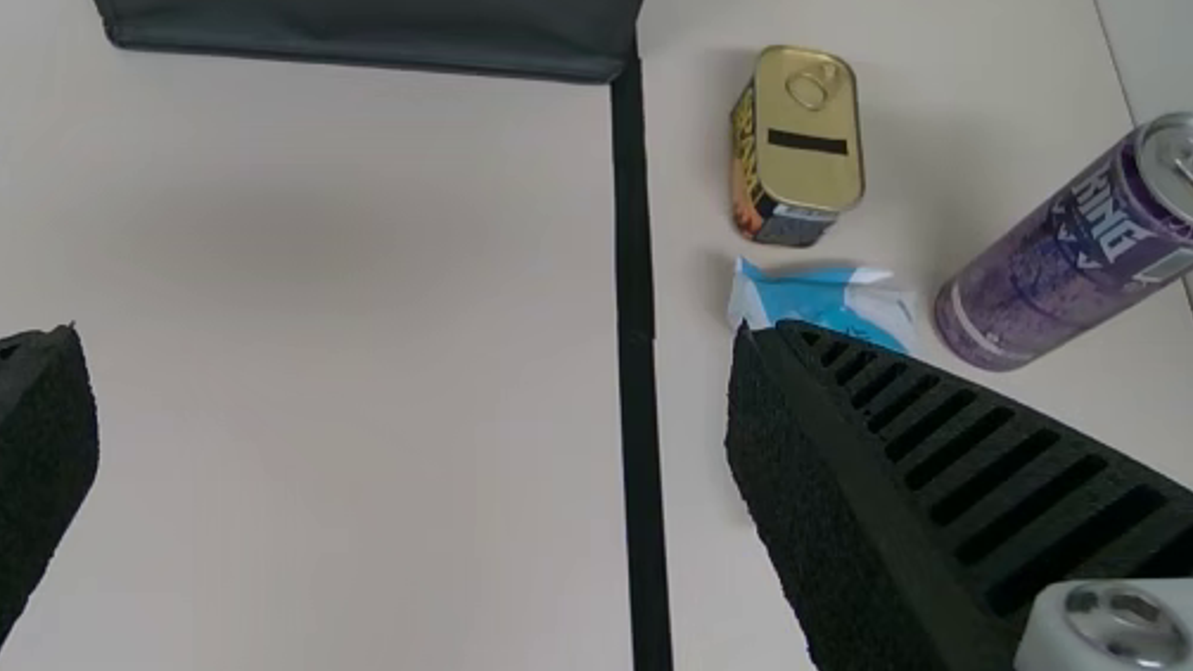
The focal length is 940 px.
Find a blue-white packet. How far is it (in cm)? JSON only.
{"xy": [828, 299], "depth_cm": 43.7}
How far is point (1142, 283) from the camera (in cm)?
37.8
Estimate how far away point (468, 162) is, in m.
0.509
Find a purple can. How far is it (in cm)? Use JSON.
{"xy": [1080, 250], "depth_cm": 38.5}
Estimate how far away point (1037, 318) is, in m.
0.426
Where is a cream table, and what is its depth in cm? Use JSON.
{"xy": [359, 553], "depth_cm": 41.7}
